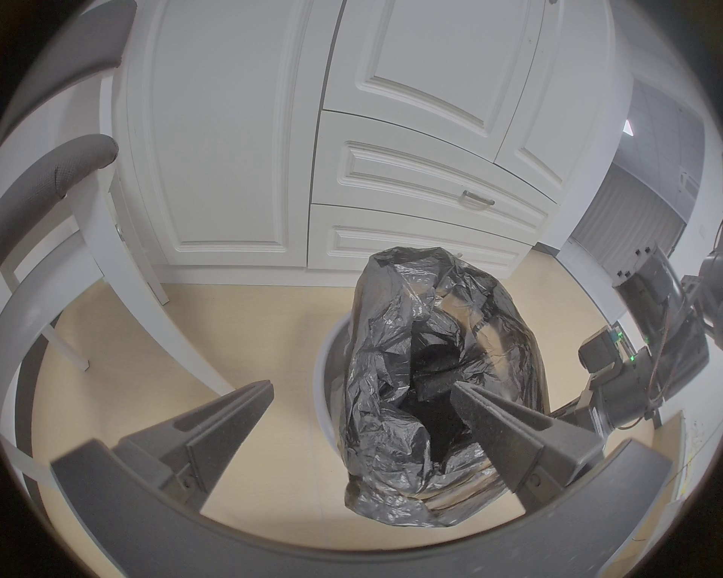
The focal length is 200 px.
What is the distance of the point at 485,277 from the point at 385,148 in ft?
0.967

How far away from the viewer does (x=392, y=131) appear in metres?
0.299

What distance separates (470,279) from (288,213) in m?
0.371

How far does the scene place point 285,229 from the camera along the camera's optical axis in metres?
0.416

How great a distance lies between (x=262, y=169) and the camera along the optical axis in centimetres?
31.0

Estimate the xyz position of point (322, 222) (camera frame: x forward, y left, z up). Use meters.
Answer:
(0.423, 0.088, 0.151)

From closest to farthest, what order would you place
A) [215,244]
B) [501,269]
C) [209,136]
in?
1. [209,136]
2. [215,244]
3. [501,269]

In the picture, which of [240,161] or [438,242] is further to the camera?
[438,242]

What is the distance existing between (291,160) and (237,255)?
0.880 feet

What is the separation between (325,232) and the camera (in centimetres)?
44.4

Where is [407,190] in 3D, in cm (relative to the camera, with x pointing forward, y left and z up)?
(39.6, -10.1, 21.7)

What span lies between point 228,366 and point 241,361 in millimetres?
34

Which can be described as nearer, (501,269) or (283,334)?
(283,334)

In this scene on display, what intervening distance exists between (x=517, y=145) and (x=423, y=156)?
0.878 feet

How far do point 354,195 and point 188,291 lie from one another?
0.540m

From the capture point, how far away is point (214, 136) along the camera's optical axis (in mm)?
241

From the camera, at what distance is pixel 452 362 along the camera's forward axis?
226 millimetres

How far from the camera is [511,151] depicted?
1.100ft

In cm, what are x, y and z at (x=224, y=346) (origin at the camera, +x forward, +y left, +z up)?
(39.1, 32.0, -13.5)

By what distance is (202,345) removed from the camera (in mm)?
375

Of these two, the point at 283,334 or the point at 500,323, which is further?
the point at 283,334

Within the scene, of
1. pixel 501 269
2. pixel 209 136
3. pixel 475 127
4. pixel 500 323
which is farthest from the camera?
pixel 501 269

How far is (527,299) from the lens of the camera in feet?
2.655
